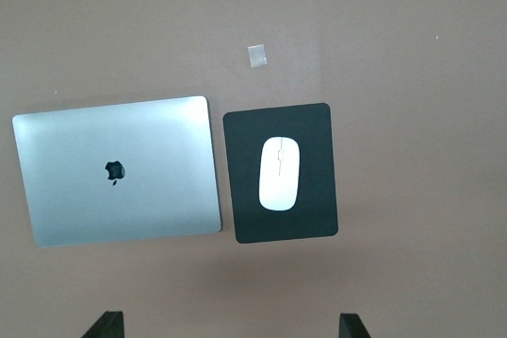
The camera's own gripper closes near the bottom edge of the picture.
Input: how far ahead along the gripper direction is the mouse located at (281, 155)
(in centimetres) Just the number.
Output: 39.3
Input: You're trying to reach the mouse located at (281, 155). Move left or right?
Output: right
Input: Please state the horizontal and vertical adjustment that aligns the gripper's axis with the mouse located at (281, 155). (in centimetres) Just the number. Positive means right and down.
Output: (4.8, -7.0)
